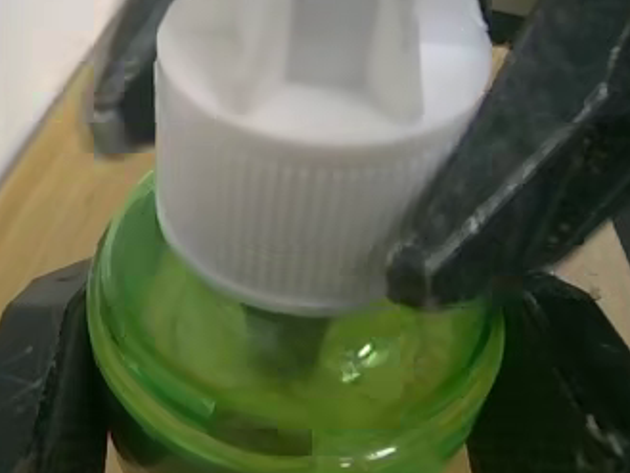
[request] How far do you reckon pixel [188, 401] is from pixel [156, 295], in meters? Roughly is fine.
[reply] About 0.01 m, straight-line.
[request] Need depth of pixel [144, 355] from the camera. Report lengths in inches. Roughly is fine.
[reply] About 3 in from the camera.
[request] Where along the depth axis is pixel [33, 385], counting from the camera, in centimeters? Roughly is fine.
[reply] 6 cm, roughly.
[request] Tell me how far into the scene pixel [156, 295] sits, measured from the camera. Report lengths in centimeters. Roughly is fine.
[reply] Depth: 7 cm.
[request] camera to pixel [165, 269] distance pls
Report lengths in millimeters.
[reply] 67 mm, roughly.
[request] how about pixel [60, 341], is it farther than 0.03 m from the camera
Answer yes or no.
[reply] Yes.
